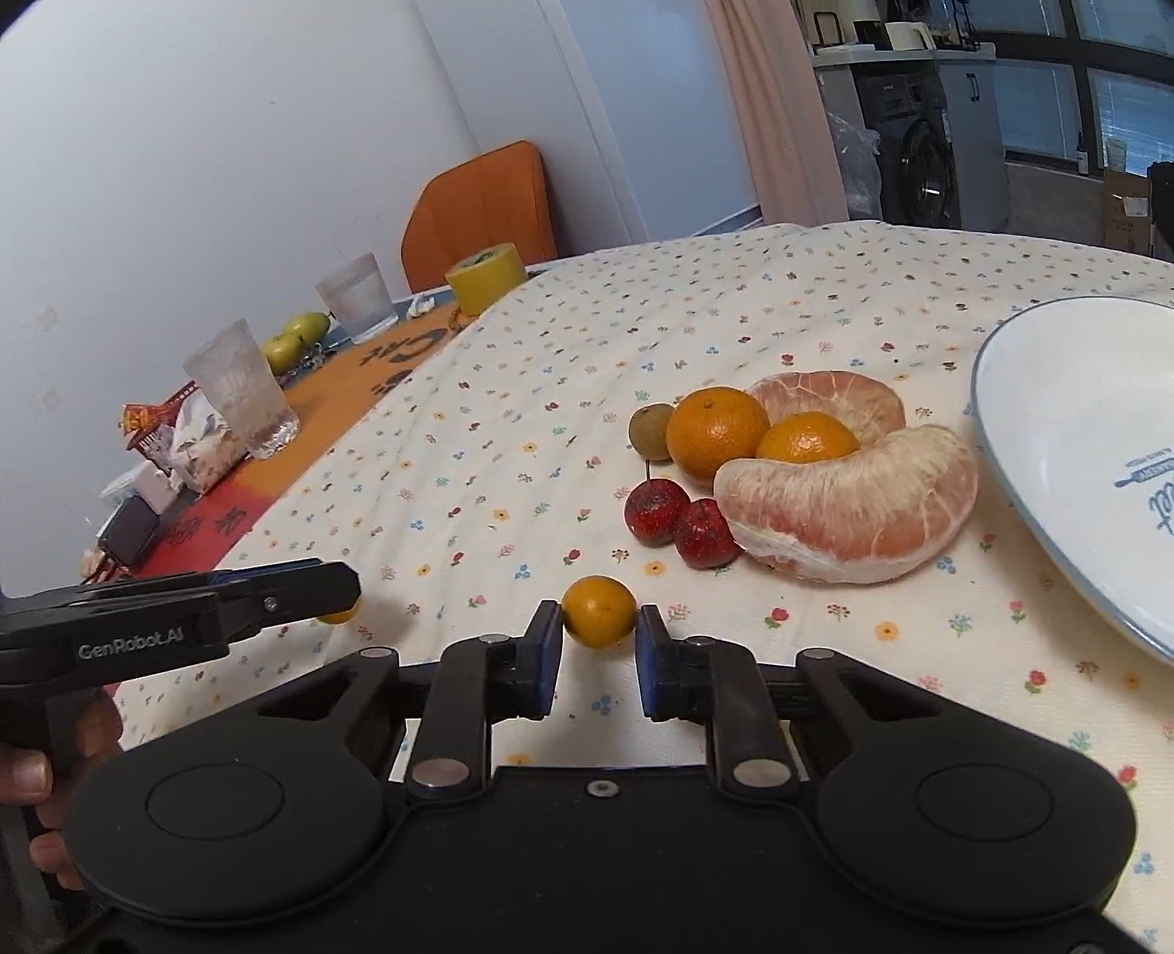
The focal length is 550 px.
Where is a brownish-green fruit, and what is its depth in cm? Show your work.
Pixel: (650, 422)
Edges: (648, 460), (652, 404)
Size in pixels = √((652 − 648)² + (460 − 404)²) = 56 px
Physical size ≈ 2.5 cm
Distance from the camera = focal length × physical size / size in pixels = 550 × 2.5 / 56 = 24.6 cm
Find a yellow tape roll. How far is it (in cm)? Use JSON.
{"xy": [486, 276], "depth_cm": 51.1}
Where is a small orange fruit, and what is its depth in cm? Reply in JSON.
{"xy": [813, 435], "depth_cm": 17.9}
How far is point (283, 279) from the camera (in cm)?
105.1
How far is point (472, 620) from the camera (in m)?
0.209
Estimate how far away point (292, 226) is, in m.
1.016
